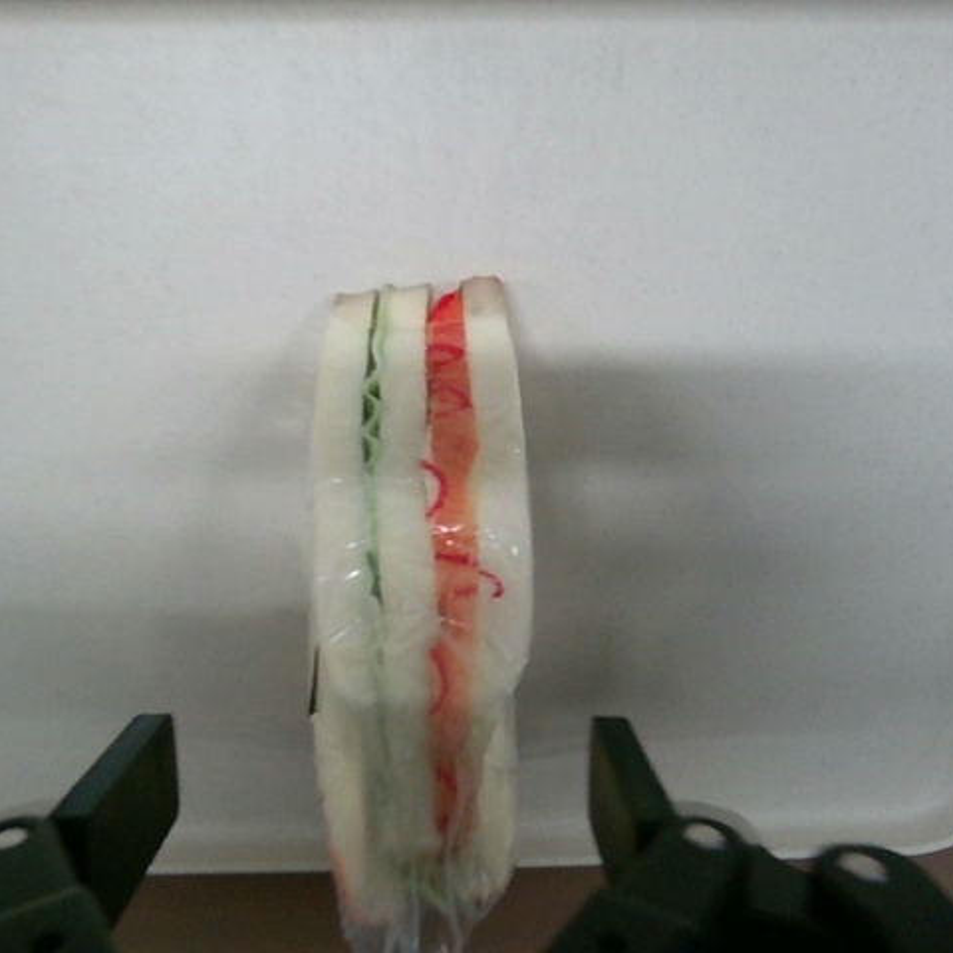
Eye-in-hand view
Please give the three-axis offset from the jaws to the tray near (104, 398). Answer in centimeters. Positive means left and up and forward. Answer: [+8.5, +6.8, +6.7]
